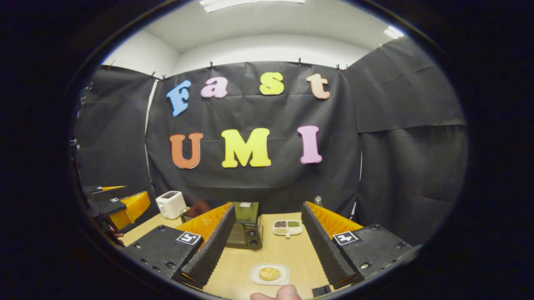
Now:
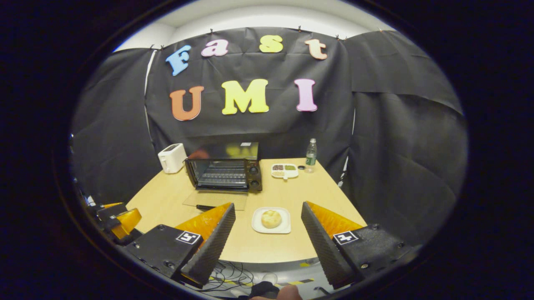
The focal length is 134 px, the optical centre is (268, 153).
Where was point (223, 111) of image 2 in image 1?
[223, 164]
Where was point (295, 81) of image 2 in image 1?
[298, 130]
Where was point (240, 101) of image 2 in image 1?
[240, 154]
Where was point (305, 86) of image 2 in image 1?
[308, 134]
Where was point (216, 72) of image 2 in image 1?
[216, 117]
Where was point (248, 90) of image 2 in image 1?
[248, 141]
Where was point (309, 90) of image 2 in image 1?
[313, 138]
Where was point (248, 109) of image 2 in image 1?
[249, 163]
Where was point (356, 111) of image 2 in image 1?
[363, 154]
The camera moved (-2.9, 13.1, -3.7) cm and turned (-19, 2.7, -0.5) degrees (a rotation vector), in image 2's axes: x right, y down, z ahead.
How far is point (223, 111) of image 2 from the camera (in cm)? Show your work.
In image 1: (223, 164)
Lens distortion: too large to triangulate
Depth ~ 95.7 cm
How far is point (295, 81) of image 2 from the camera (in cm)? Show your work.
In image 1: (298, 130)
Lens distortion: too large to triangulate
Depth ~ 90.6 cm
